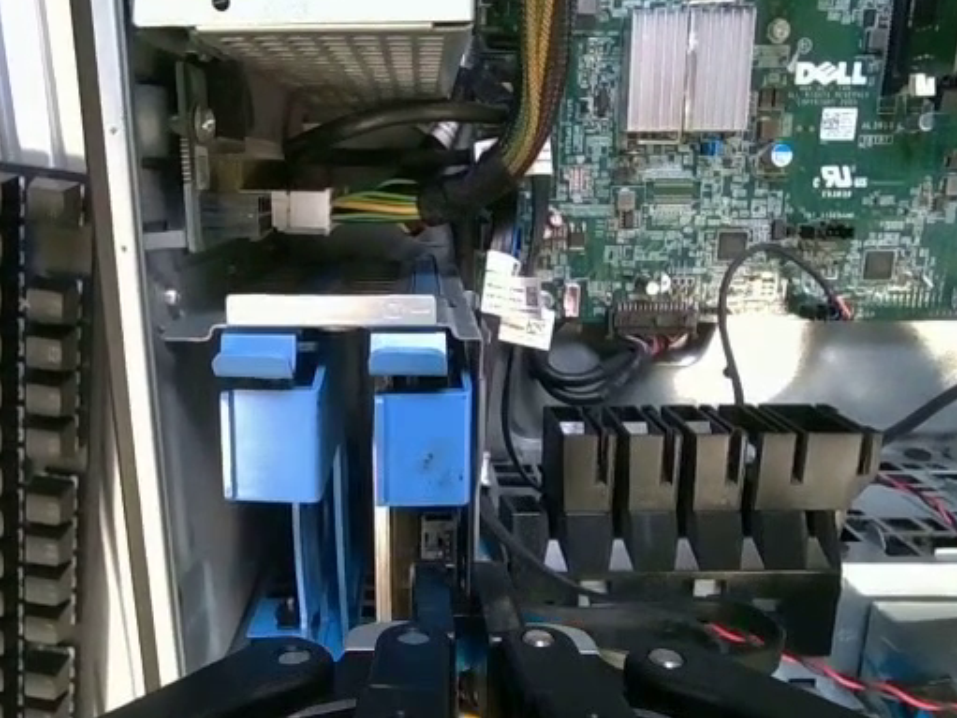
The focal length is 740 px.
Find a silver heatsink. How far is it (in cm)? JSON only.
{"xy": [690, 66], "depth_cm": 26.4}
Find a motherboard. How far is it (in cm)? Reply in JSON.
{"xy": [765, 92], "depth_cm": 27.4}
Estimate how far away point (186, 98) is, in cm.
16.1
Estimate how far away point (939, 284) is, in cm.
29.0
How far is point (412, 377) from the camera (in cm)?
16.3
